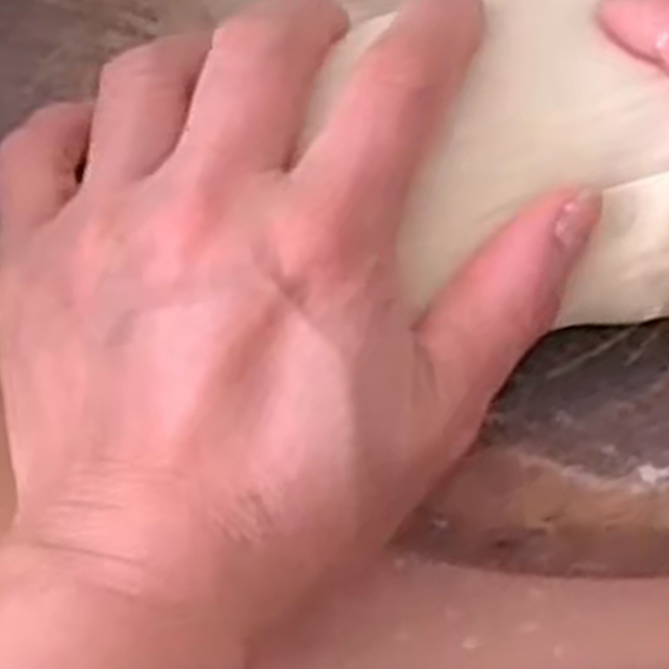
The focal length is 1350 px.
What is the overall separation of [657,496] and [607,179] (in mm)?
65

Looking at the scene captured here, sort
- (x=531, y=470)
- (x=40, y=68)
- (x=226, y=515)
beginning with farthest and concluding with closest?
(x=40, y=68), (x=531, y=470), (x=226, y=515)

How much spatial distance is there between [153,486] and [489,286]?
73mm

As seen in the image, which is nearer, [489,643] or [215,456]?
[215,456]

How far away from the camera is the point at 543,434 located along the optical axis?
275 millimetres

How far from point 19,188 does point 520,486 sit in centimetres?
11.8

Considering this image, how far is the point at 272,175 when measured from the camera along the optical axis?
0.254m

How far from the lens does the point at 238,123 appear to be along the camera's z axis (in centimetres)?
25.8

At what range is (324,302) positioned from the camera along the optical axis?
24.2cm

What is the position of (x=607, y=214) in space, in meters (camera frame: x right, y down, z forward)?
(0.055, -0.024, 0.276)

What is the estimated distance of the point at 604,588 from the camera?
0.975 ft

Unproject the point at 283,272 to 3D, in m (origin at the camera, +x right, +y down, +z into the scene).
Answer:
(-0.009, -0.011, 0.241)

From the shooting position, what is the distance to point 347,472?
0.239m

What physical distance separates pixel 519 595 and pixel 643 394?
0.054m

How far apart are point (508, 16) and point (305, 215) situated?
0.261ft

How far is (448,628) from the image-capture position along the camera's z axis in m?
0.293

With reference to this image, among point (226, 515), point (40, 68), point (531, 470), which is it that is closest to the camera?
point (226, 515)

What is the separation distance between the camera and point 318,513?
0.241m

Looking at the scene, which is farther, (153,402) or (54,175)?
(54,175)

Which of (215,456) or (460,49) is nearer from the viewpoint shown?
(215,456)

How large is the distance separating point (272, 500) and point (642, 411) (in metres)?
0.086

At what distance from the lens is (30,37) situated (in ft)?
1.065

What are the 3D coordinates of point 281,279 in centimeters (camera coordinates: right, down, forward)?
(-0.9, -1.0, 24.1)
